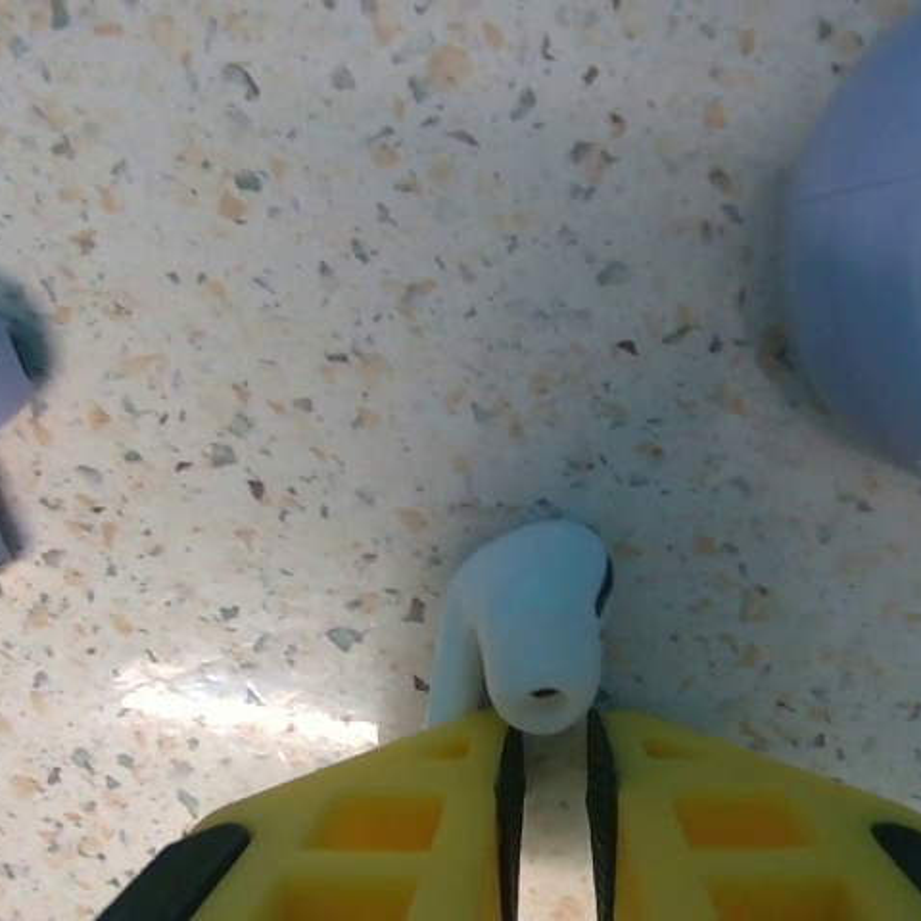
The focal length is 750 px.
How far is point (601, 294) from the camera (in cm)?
8.4
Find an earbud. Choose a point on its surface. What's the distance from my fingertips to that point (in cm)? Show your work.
Where the fingertips would meet: pixel (553, 747), depth ≈ 9.3 cm
Earbud: pixel (530, 614), depth ≈ 7.7 cm
Ahead = object depth - fingertip depth = 7.7 - 9.3 = -1.6 cm
Right of the fingertips ≈ -0.3 cm
Down from the fingertips ≈ -2.0 cm
Total distance = √(ahead² + right² + down²) = √((-1.6)² + (-0.3)² + (-2.0)²) = 2.6 cm
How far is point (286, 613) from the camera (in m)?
0.093
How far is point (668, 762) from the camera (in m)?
0.074
